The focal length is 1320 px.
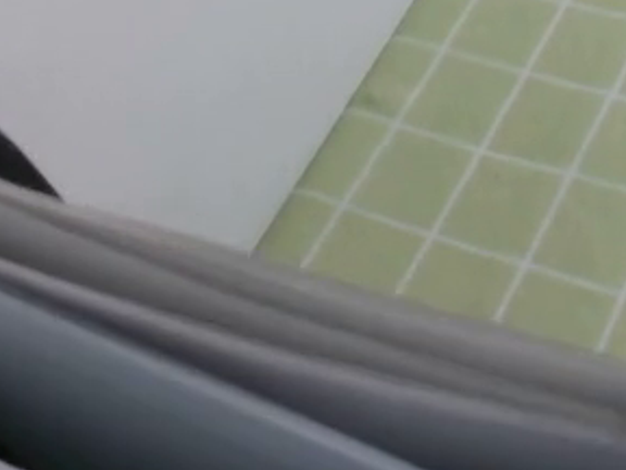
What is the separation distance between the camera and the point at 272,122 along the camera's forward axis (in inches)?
21.14

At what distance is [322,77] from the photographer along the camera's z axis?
22.15 inches

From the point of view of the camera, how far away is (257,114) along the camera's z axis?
1.720ft

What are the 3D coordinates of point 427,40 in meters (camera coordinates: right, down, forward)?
(0.054, -0.093, 0.623)

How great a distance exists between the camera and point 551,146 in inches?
22.42

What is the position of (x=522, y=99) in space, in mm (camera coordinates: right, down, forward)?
(95, -61, 589)

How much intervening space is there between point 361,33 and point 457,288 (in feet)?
0.422

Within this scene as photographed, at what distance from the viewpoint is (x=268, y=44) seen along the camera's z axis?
514 millimetres

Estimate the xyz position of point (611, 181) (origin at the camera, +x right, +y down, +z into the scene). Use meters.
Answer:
(0.126, -0.022, 0.552)

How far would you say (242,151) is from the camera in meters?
0.521

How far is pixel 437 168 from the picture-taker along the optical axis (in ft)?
1.875

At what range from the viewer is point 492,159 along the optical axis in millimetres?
570

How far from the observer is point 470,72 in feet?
1.986
